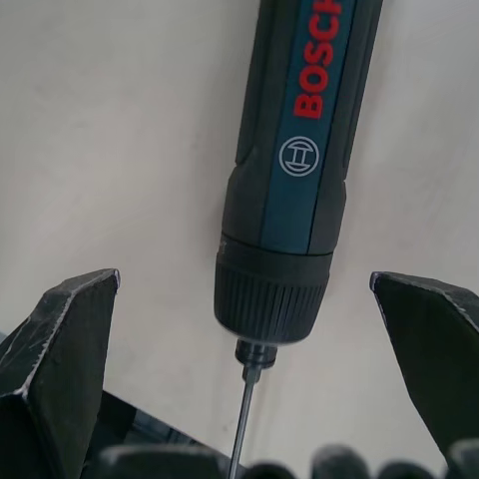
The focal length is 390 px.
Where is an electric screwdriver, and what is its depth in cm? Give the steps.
Pixel: (284, 205)
Opposite edges: (223, 224), (336, 244)
Span in the image = sqrt((336 - 223)^2 + (244 - 224)^2) = 115 px
True span: about 3.8 cm
Depth = focal length * true span / span in the image = 390 * 3.8 / 115 = 12.9 cm
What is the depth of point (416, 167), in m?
0.142
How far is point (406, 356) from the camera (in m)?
0.090
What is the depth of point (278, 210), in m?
0.120
